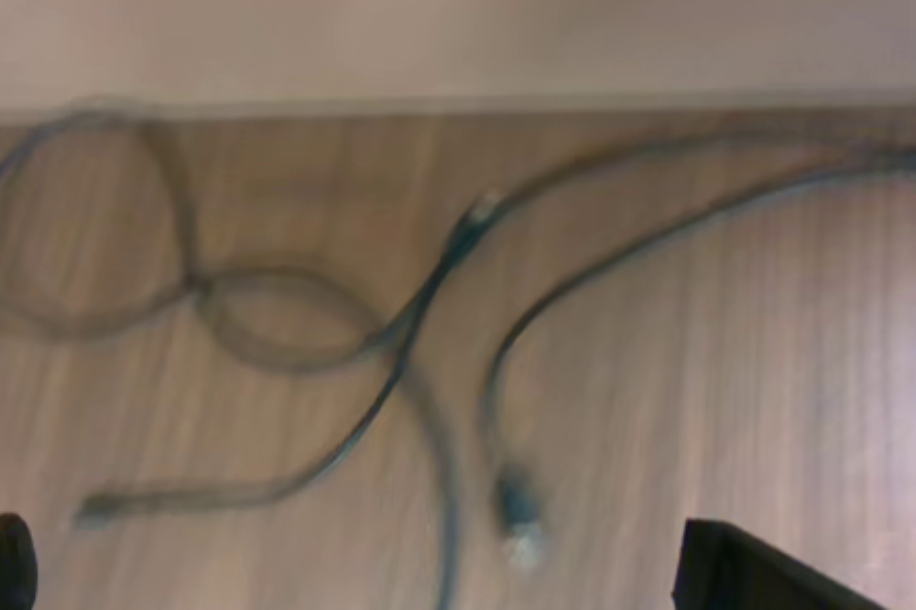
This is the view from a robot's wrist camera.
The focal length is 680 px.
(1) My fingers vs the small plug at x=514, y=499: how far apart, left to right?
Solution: Right 6.0 centimeters
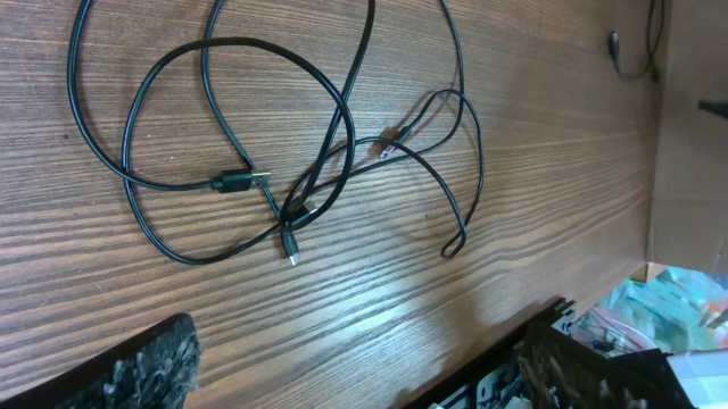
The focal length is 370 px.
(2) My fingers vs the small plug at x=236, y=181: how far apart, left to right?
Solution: Left 7.4 centimeters
